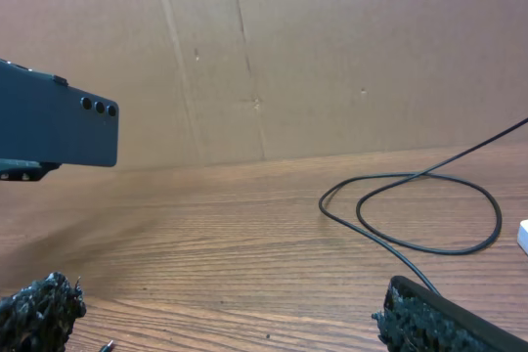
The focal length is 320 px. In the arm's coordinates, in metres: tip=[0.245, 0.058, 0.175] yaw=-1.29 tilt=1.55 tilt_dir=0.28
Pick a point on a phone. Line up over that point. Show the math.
Phone: pixel (23, 117)
Going straight down, the gripper lands: below the picture
Offset right in the picture ≈ -0.170 m
Offset up in the picture ≈ 0.184 m
Picture right, in the arm's axes = (cos(yaw), sin(yaw)) = (cos(-1.29), sin(-1.29)) = (0.277, -0.961)
Picture up, in the arm's axes = (-sin(yaw), cos(yaw)) = (0.961, 0.277)
Move = offset right * picture right + offset up * picture up = -0.170 * (0.277, -0.961) + 0.184 * (0.961, 0.277) = (0.130, 0.214) m
Target = tip + move = (0.245, 0.058) + (0.130, 0.214) = (0.375, 0.272) m
Length of the move = sqrt(0.130^2 + 0.214^2) = 0.250 m
Lined up already (within 0.02 m)? 0.250 >= 0.02, so no
